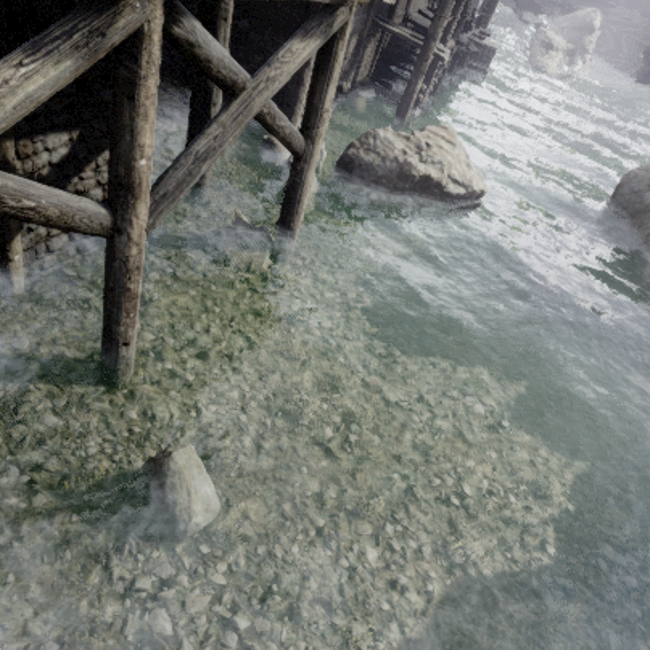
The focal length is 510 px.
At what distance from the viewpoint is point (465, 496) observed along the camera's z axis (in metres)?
7.36

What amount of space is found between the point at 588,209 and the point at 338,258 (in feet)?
40.0

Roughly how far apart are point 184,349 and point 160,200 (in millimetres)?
2571

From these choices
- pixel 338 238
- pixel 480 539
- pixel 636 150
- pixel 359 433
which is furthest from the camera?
pixel 636 150

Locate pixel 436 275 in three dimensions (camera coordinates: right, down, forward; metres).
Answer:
(2.44, -1.03, 12.35)

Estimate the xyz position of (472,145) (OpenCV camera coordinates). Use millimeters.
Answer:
(5324, -6589, 21190)

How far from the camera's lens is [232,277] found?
9382 mm

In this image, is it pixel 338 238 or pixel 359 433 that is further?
pixel 338 238

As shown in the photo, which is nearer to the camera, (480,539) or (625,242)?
(480,539)

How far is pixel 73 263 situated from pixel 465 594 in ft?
24.2

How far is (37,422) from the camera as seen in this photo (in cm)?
569

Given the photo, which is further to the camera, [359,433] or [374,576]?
[359,433]

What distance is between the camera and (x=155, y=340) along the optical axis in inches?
295

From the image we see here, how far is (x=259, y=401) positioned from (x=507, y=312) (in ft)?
22.9

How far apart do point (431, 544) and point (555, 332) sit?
23.5ft

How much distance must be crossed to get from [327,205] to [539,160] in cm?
1340

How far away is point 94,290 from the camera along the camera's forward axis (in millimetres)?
7726

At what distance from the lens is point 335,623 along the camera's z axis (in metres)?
5.29

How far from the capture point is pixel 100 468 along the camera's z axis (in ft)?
17.8

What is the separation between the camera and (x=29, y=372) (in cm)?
616

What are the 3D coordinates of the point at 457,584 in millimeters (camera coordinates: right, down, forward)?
(1584, 3190, 6246)

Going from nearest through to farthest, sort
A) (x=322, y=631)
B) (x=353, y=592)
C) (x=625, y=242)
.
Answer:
1. (x=322, y=631)
2. (x=353, y=592)
3. (x=625, y=242)

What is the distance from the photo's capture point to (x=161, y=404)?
6.63 m
